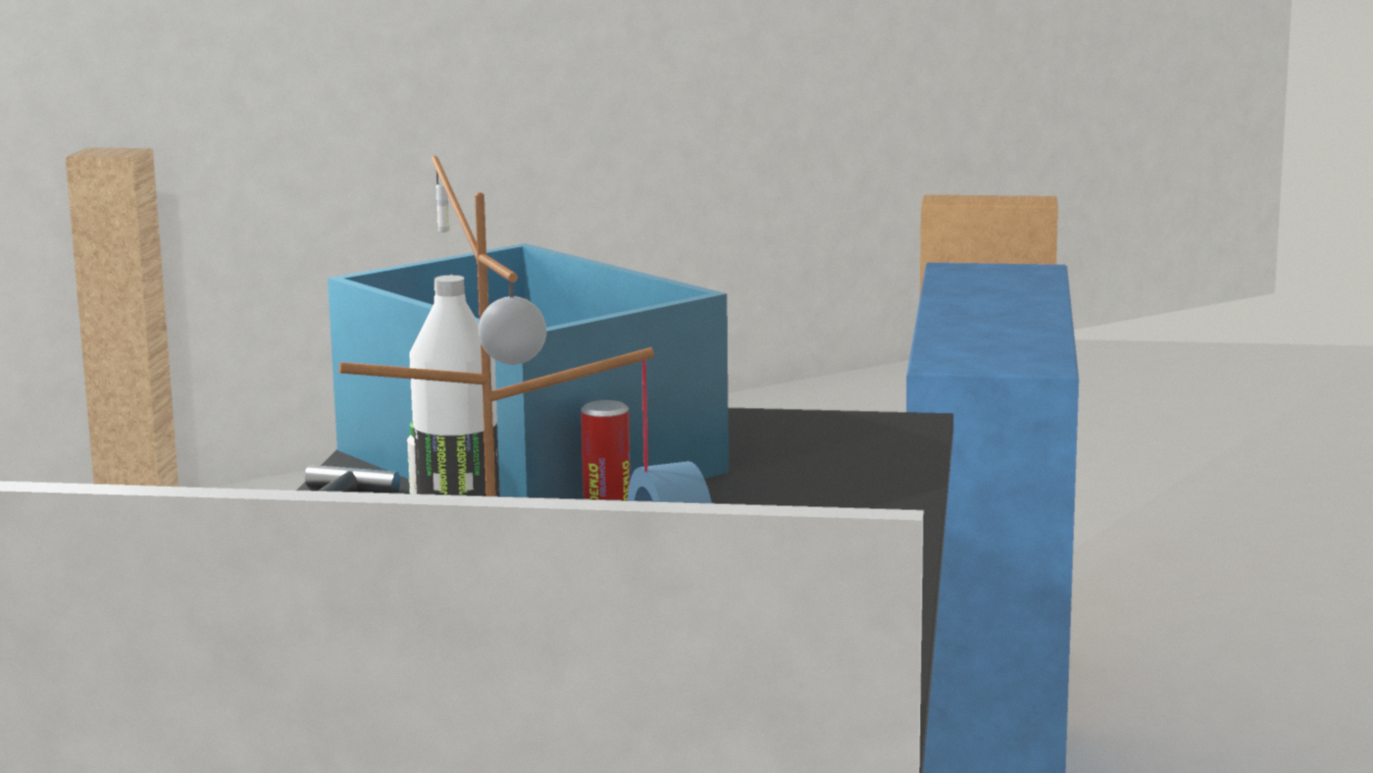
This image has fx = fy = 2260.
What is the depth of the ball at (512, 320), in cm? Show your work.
Physical size ≈ 5.5 cm
Edge pixels: (512, 297), (512, 364)
Size in the image = 364 - 297 = 67 px
Distance from the camera = focal length * physical size / size in the image = 2260 * 5.5 / 67 = 185.5 cm
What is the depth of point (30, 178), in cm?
529.2
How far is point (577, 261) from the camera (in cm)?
285.1
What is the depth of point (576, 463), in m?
2.56
